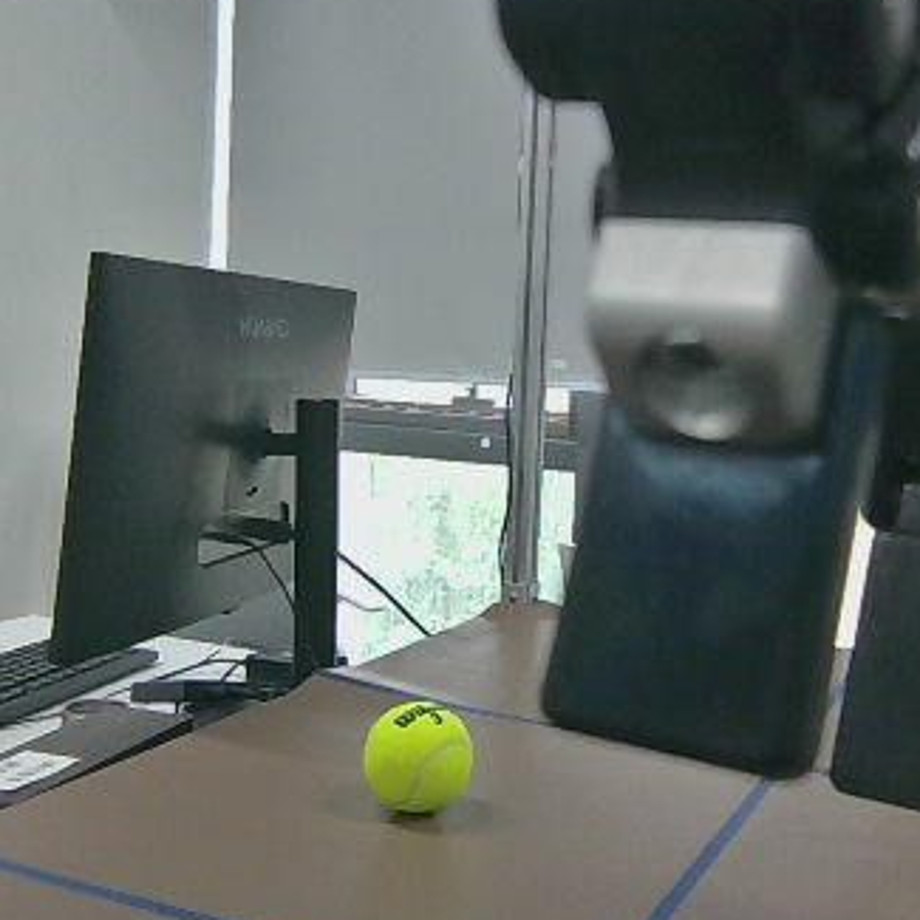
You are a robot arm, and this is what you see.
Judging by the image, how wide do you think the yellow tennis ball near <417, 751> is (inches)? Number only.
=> 2.6
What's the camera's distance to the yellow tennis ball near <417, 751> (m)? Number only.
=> 0.800
